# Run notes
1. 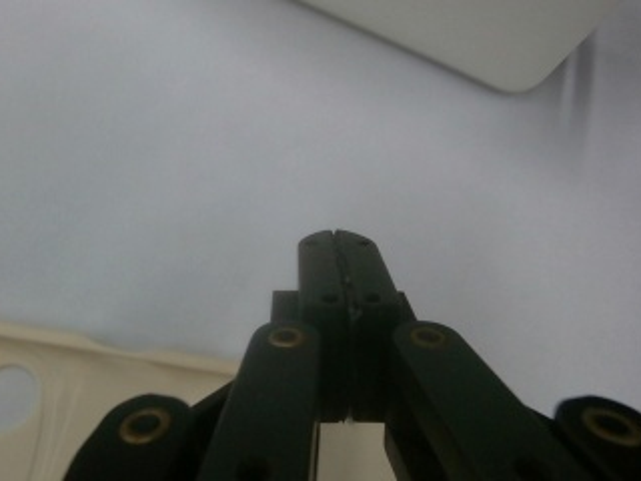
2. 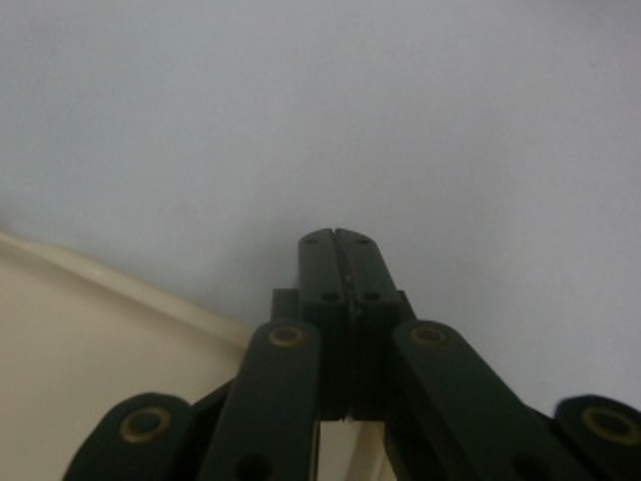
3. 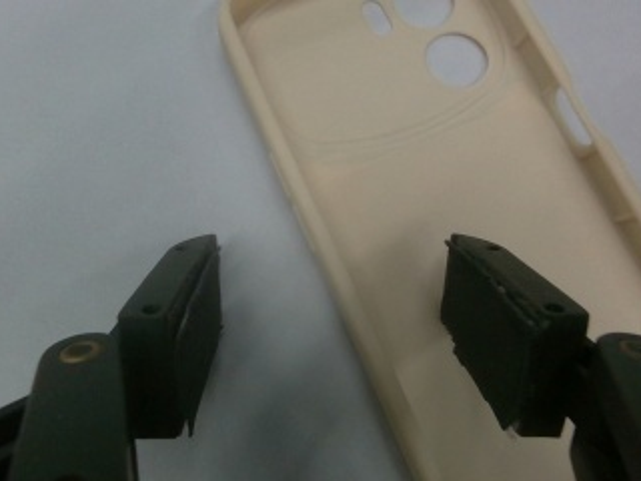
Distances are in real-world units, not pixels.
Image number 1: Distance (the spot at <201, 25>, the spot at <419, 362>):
198mm
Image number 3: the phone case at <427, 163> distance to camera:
121mm
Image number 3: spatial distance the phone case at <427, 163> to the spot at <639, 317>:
68mm
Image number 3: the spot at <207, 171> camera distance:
114mm
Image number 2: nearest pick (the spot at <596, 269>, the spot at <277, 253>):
The spot at <277, 253>
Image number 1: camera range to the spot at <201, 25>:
204mm
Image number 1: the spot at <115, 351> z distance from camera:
133mm
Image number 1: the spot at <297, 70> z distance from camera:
205mm
